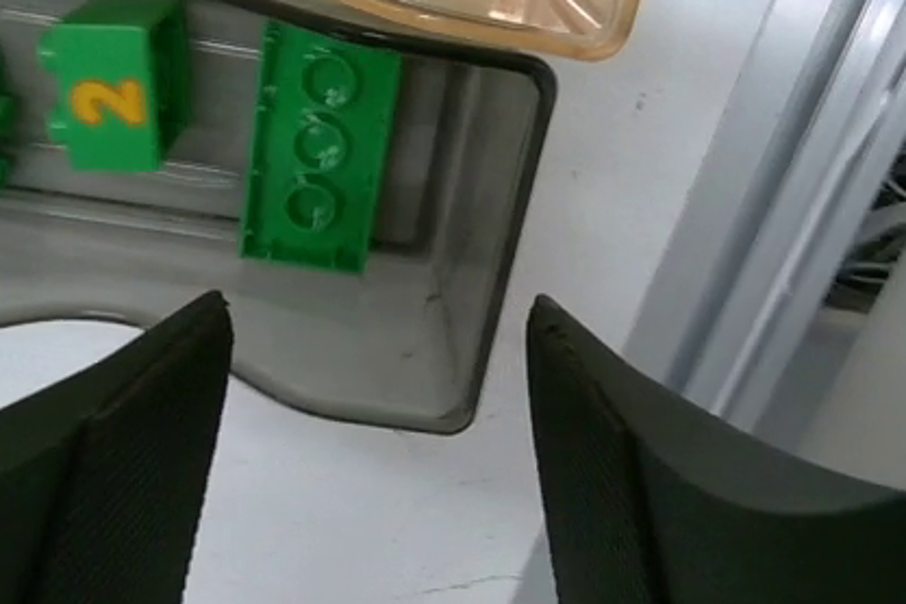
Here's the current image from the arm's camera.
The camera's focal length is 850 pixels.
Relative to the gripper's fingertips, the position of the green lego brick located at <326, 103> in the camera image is higher.
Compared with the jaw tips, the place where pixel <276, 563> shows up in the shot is lower.
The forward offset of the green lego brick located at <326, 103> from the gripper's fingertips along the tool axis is 6 centimeters.
